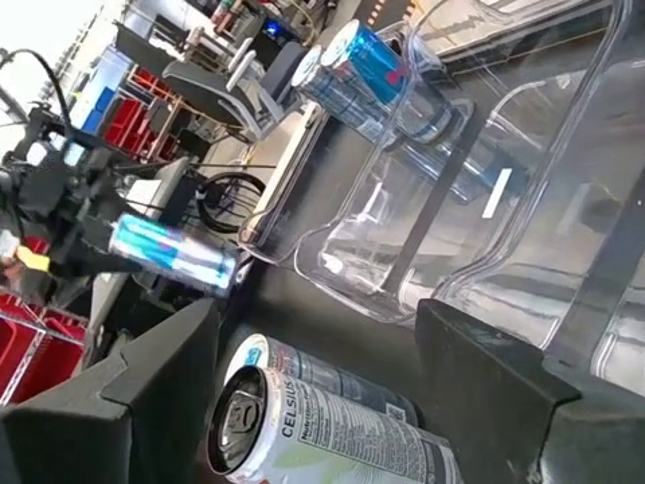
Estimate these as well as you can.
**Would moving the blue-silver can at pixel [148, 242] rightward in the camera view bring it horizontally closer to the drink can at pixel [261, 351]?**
yes

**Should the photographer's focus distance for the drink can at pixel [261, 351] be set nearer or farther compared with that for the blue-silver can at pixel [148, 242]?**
nearer

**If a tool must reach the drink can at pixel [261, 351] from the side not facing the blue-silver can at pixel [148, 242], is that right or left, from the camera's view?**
right

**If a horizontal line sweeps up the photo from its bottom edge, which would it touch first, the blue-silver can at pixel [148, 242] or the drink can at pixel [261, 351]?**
the drink can

